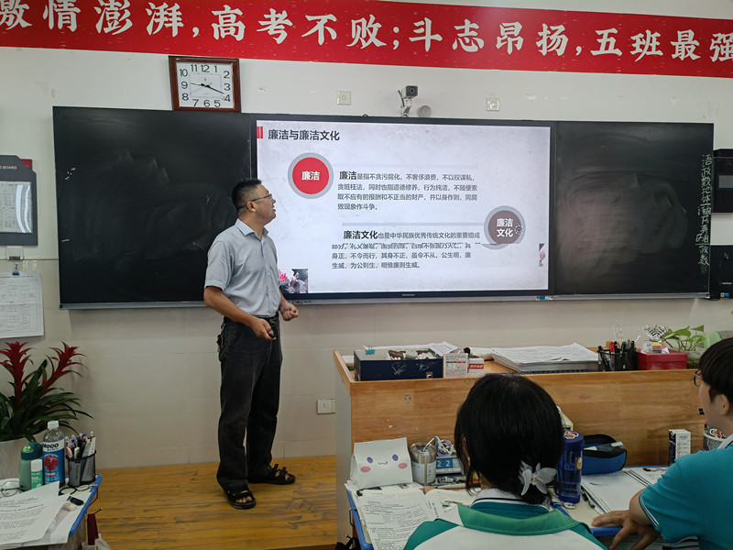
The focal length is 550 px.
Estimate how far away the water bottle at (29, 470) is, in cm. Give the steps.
Endpoints: (31, 440), (31, 489)
Physical size ≈ 16.2 cm
Size in pixels = 489 − 440 = 49 px
Distance = focal length × physical size / size in pixels = 550 × 16.2 / 49 = 181.8 cm
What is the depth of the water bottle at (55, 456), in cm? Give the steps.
Endpoints: (53, 420), (54, 482)
Physical size ≈ 20.4 cm
Size in pixels = √((54 − 53)² + (482 − 420)²) = 62 px
Distance = focal length × physical size / size in pixels = 550 × 20.4 / 62 = 181.0 cm
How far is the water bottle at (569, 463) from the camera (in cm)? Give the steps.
Endpoints: (572, 431), (567, 504)
Physical size ≈ 23.0 cm
Size in pixels = √((572 − 567)² + (504 − 431)²) = 73 px
Distance = focal length × physical size / size in pixels = 550 × 23.0 / 73 = 173.3 cm
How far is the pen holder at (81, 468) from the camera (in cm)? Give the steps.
Endpoints: (95, 454), (68, 485)
Physical size ≈ 14.3 cm
Size in pixels = √((95 − 68)² + (485 − 454)²) = 41 px
Distance = focal length × physical size / size in pixels = 550 × 14.3 / 41 = 191.8 cm
